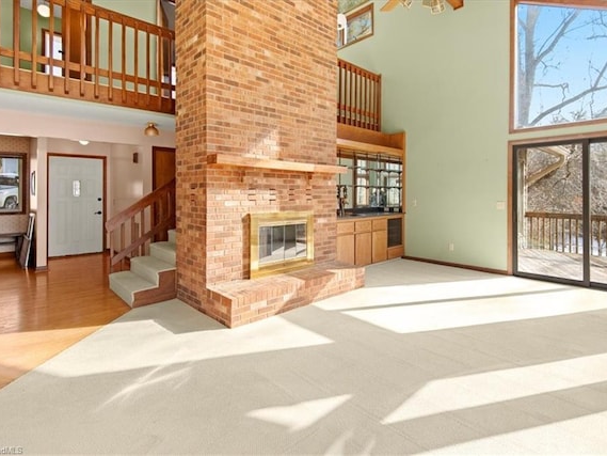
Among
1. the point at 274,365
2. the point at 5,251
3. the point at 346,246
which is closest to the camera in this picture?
the point at 274,365

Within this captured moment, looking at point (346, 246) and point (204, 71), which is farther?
point (346, 246)

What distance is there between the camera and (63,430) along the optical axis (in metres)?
1.93

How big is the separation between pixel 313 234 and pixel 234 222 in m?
1.18

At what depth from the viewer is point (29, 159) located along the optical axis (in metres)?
6.79

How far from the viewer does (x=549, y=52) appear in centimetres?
501

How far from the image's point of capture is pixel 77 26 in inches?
245

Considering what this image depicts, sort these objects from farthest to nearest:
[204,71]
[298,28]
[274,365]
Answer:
[298,28] → [204,71] → [274,365]

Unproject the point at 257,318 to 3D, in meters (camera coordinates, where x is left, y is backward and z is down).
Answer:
(0.45, -3.57, 0.90)

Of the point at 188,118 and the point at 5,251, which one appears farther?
the point at 5,251

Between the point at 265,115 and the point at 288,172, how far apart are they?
707 millimetres

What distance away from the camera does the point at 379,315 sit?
12.0 feet

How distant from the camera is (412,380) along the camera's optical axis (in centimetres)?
237

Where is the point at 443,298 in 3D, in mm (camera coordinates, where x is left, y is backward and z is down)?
(-1686, -4250, 848)

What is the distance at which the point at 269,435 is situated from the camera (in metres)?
1.87

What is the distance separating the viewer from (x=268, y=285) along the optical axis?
3.77 meters

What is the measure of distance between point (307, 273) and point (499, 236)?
3.30 m

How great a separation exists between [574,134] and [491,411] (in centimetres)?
439

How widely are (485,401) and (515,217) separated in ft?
13.4

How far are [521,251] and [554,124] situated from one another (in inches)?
74.5

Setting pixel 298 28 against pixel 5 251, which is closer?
pixel 298 28

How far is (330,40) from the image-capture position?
15.9 feet

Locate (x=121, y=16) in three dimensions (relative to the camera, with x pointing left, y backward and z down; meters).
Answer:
(2.16, -4.36, -2.51)
